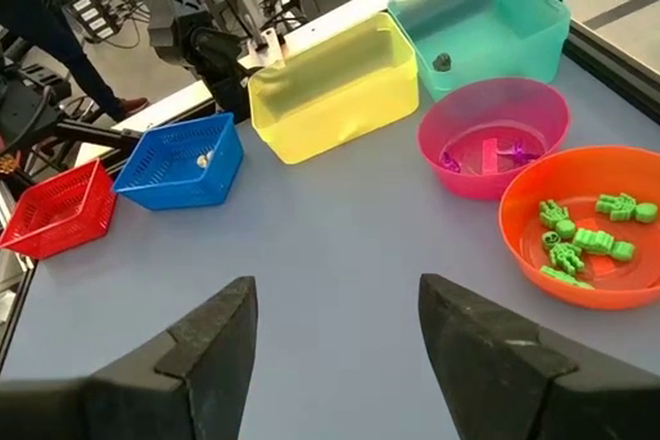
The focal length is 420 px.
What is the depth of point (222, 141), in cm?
49.8
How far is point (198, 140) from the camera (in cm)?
55.8
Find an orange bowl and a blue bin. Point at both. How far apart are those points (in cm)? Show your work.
Orange bowl: at (582, 173), depth ≈ 30.8 cm
Blue bin: at (182, 166), depth ≈ 58.4 cm
Gap across the image ≈ 37.5 cm
Depth gap = 58.4 − 30.8 = 27.6 cm
Distance = √(gap across the image² + depth gap²) = √(37.5² + 27.6²) = 46.6 cm
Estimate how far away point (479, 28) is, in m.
0.499
